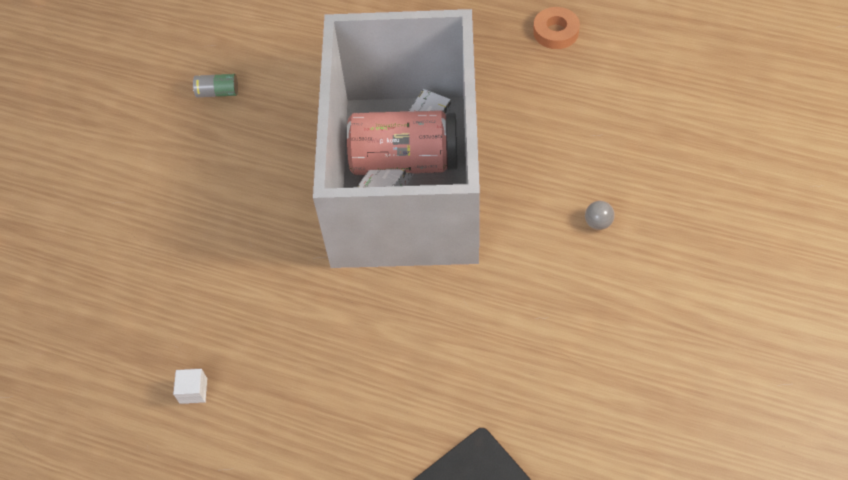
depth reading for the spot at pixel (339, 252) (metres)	1.3
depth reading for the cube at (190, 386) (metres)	1.2
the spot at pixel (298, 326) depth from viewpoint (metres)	1.3
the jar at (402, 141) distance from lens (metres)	1.3
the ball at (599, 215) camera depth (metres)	1.3
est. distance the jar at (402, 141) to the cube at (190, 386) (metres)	0.4
